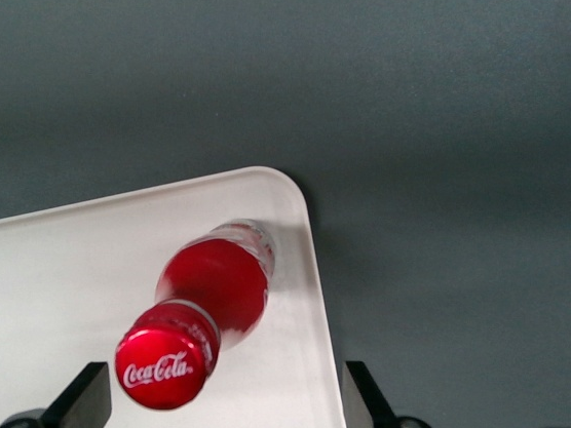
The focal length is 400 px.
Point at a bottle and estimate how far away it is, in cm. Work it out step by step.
Location: (214, 284)
Opposite edges: (159, 280), (234, 344)
Span in pixels = sqrt((234 - 159)^2 + (344 - 280)^2) = 99 px
Real span ≈ 4.2 cm
Distance from the camera = focal length * real span / span in pixels = 400 * 4.2 / 99 = 17.0 cm
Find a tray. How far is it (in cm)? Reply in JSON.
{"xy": [29, 297], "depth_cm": 30.6}
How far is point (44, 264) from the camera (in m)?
0.301
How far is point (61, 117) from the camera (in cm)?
28.7
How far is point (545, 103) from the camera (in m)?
0.260
